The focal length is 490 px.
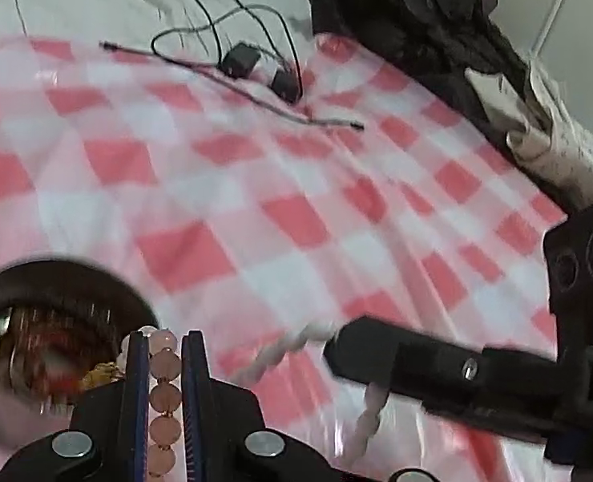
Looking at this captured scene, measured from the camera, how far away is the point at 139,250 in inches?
12.73

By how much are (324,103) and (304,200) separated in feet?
1.09

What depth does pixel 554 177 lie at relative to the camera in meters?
0.71

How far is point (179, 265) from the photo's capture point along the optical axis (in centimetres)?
32.6

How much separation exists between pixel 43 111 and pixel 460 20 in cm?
77.6

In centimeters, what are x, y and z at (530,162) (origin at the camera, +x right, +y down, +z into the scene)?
(36.8, -11.2, 69.8)

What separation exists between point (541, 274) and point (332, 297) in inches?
12.70

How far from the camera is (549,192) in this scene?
2.390 ft

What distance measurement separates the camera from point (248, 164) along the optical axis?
444 millimetres

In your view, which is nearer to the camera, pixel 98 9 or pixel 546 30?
pixel 98 9

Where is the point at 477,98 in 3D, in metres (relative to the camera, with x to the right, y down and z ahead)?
(0.309, -0.224, 0.757)

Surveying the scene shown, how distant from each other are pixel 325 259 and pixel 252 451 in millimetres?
310

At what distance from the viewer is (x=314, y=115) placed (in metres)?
0.67

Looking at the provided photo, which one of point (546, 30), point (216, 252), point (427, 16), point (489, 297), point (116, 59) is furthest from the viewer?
point (546, 30)

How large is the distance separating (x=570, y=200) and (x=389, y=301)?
21.44 inches

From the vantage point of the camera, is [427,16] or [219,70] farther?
[427,16]

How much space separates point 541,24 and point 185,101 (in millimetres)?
1330

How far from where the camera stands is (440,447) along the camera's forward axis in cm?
30.1

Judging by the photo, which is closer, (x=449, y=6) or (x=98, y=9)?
(x=98, y=9)

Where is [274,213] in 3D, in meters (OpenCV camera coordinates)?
(-0.018, -0.022, 0.401)

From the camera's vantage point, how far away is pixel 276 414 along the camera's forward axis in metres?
0.27

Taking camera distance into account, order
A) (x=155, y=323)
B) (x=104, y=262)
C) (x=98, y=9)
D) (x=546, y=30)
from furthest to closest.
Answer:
(x=546, y=30), (x=98, y=9), (x=104, y=262), (x=155, y=323)

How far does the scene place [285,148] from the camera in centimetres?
51.0
